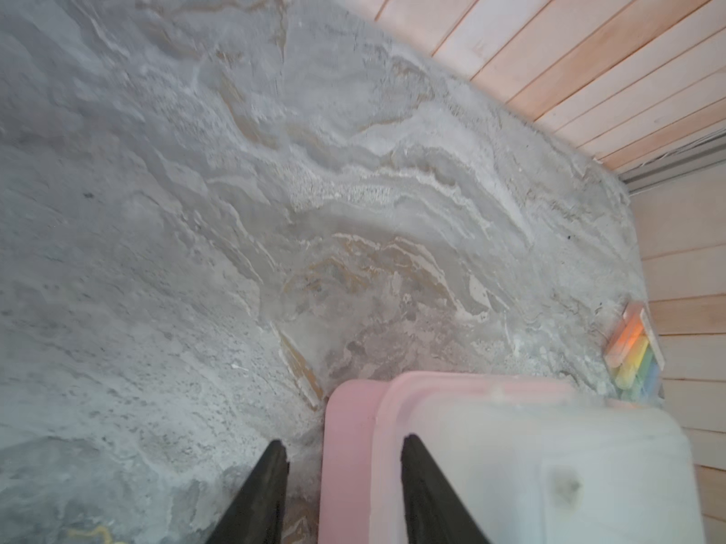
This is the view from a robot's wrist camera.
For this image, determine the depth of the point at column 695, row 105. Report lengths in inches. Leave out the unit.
18.1
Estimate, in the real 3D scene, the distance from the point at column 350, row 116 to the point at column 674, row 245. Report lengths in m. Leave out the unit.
0.630
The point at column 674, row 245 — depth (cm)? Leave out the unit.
56.0
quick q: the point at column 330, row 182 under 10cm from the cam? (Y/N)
N
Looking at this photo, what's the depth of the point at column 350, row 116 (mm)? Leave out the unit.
249
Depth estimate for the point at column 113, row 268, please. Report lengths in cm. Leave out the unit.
14.5
